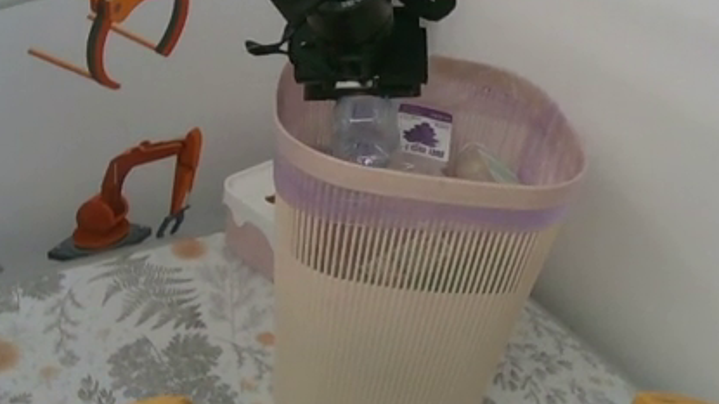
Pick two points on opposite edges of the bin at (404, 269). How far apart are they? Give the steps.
Actual span: about 21.2 cm
Edges: (276, 252), (548, 252)
Span in the image = 548 - 276 = 272 px
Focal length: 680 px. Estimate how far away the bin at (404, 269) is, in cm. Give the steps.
Depth = focal length * actual span / span in the image = 680 * 21.2 / 272 = 53.0 cm
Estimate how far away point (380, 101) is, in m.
0.528
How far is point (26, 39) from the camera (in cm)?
68.5
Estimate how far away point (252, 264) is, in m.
0.811
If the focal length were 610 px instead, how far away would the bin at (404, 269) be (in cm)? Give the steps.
Depth = focal length * actual span / span in the image = 610 * 21.2 / 272 = 47.5 cm
